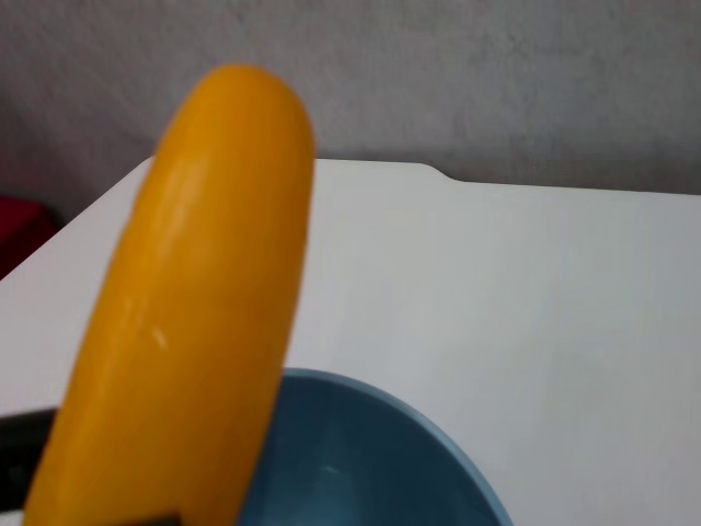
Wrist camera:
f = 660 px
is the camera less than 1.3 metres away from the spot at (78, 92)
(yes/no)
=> yes
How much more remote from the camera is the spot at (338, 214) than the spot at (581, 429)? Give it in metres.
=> 0.259 metres
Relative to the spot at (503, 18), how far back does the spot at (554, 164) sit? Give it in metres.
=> 0.082 metres
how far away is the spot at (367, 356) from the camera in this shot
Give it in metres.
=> 0.466 metres
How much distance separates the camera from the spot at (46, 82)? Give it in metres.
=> 0.844 metres
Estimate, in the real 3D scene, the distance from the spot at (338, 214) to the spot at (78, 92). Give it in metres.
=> 0.419 metres
